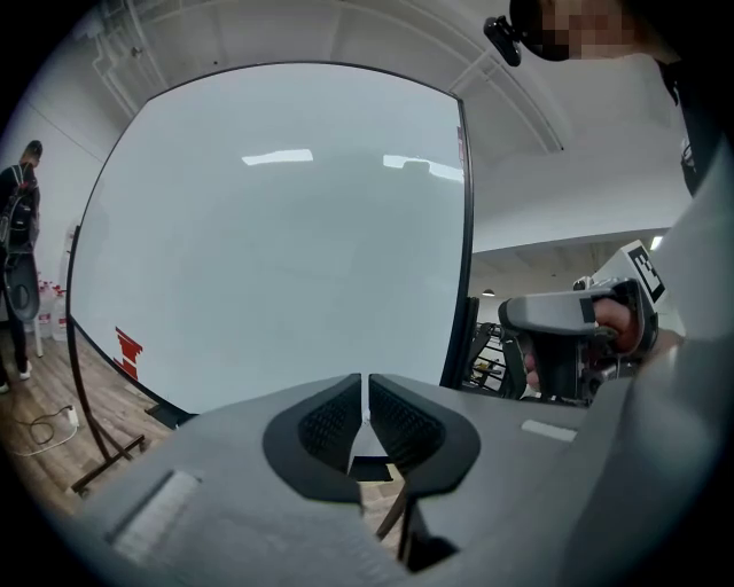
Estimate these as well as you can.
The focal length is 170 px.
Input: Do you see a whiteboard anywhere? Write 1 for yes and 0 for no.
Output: 1
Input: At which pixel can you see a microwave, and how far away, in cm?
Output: not in this picture
